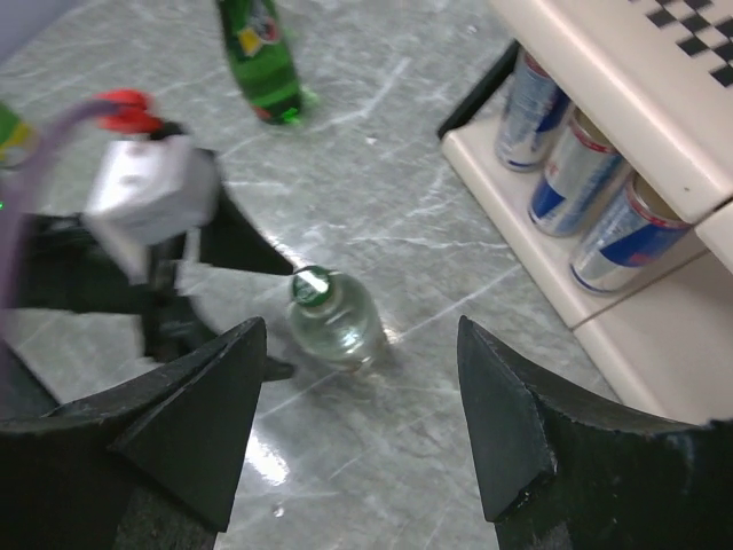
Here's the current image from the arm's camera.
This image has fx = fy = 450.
Which of the green cap at pixel x=312, y=287 or the green bottle at pixel x=258, y=54 could a straight wire from the camera reach only using the longer length? the green bottle
Assuming identical actual sizes, which would cover fewer pixels: the green bottle at pixel x=258, y=54 or the green cap at pixel x=312, y=287? the green bottle
If someone said the camera shows the green bottle at pixel x=258, y=54 on the gripper's left, would you agree or disagree? agree
